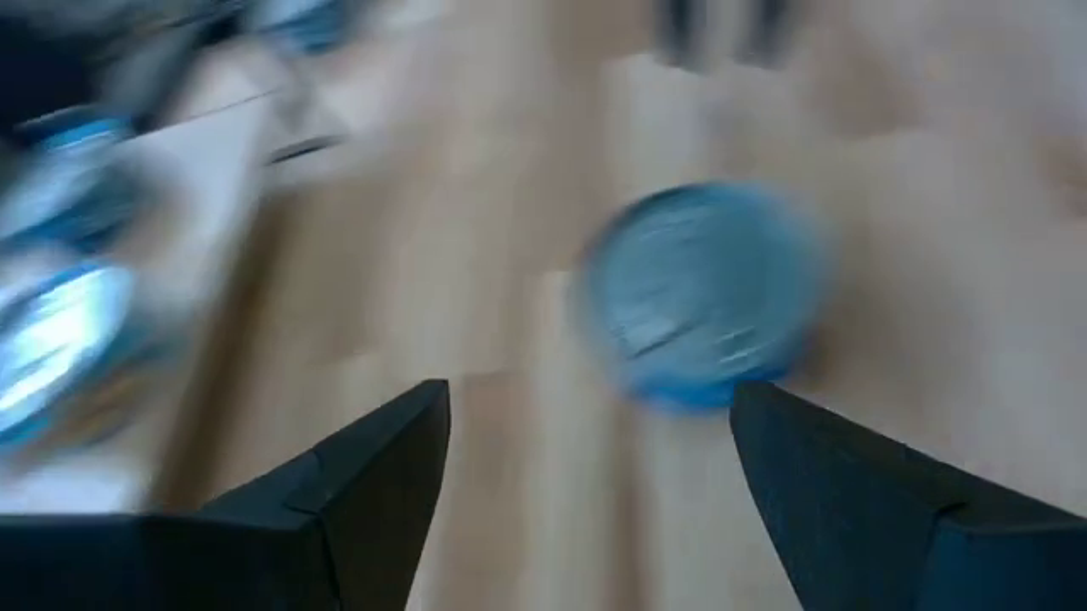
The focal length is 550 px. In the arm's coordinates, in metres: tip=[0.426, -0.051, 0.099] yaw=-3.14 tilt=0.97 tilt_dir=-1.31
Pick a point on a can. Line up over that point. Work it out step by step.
Can: pixel (705, 314)
Going straight down, the gripper lands at: (682, 520)
Offset right in the image ≈ 0.021 m
Offset up in the image ≈ 0.058 m
Image right, in the arm's axes = (cos(yaw), sin(yaw)) = (cos(-3.14), sin(-3.14)) = (-1.000, -0.002)
Image up, in the arm's axes = (-sin(yaw), cos(yaw)) = (0.002, -1.000)
Move = offset right × image right + offset up × image up = 0.021 × (-1.000, -0.002) + 0.058 × (0.002, -1.000) = (-0.021, -0.058) m
New position = tip + move = (0.426, -0.051) + (-0.021, -0.058) = (0.405, -0.109) m
Length of the move = √((-0.021)² + (-0.058)²) = 0.062 m
Already lined up (within 0.02 m)? 0.062 ≥ 0.02, so no
